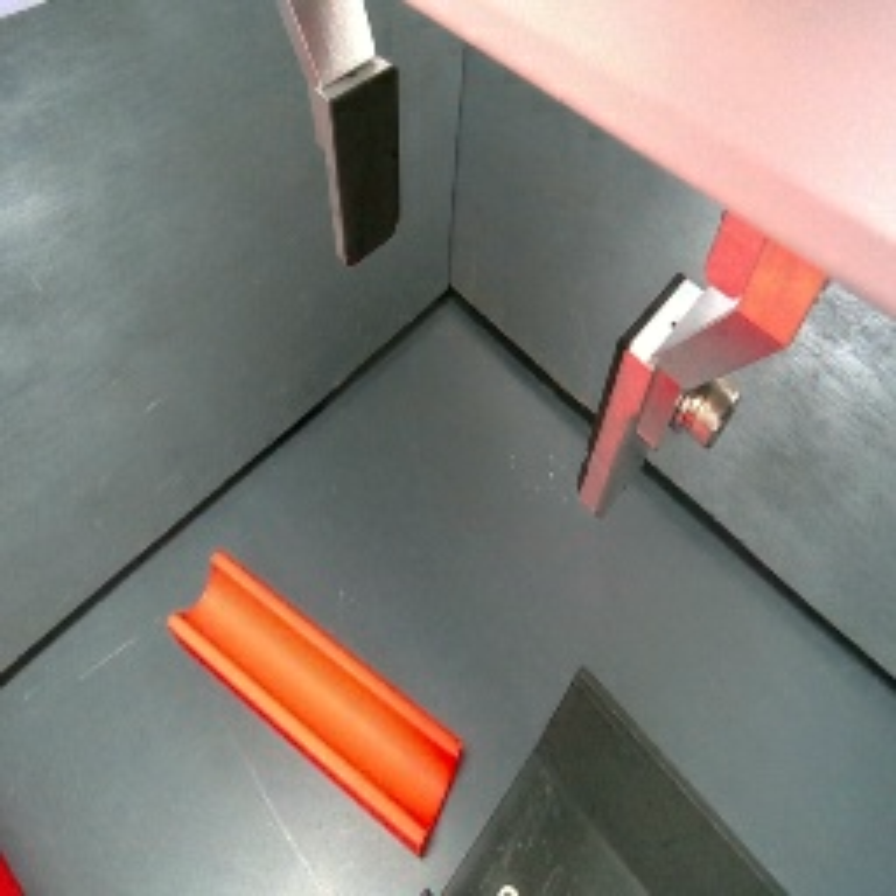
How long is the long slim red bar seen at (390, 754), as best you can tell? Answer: Taking its longest dimension, the long slim red bar seen at (390, 754) measures about 14.5 cm.
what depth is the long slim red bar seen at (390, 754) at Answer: Seen from the camera, the long slim red bar seen at (390, 754) lies at a depth of 25.4 cm.
